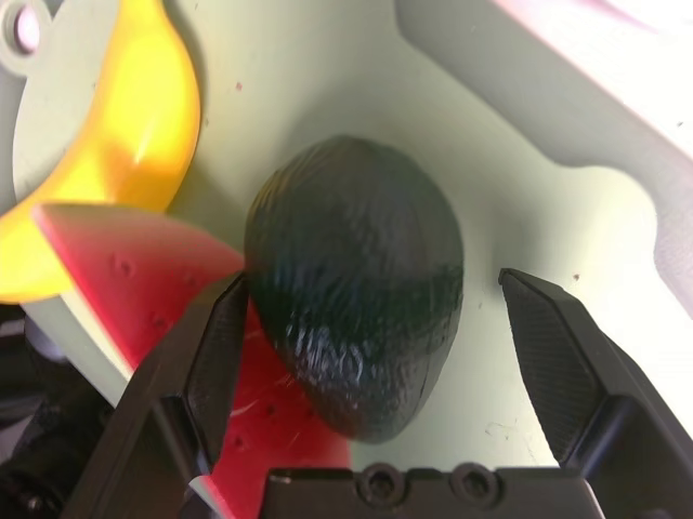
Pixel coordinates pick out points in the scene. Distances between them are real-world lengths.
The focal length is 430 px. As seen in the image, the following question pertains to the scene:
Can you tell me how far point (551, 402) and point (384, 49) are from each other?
11.2cm

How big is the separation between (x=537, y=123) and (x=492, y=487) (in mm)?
102

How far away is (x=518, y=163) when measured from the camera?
12.7 centimetres

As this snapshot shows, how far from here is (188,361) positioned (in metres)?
0.083

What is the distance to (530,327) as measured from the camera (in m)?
0.107

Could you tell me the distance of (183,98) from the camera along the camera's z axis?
145 millimetres

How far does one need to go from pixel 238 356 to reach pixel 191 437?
3.0 centimetres

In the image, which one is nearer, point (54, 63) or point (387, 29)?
point (387, 29)

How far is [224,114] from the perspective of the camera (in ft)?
0.517

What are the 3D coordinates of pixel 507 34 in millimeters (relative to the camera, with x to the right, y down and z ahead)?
(48, -65, 122)

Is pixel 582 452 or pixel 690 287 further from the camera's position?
pixel 690 287

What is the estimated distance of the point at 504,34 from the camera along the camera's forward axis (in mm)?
122

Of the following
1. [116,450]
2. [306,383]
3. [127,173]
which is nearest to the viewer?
[116,450]

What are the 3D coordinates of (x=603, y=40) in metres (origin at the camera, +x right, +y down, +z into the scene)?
(0.071, -0.059, 0.114)

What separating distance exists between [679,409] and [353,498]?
11.6cm

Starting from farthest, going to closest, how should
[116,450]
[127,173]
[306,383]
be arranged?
[127,173] > [306,383] > [116,450]

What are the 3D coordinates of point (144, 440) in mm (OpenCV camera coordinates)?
(-33, 30, 70)

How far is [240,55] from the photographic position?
152mm

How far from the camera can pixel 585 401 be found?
81 millimetres

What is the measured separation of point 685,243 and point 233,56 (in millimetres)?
155

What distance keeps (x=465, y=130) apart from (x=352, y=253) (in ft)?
0.211

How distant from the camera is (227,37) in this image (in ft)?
0.500

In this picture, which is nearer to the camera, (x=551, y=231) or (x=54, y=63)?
(x=551, y=231)
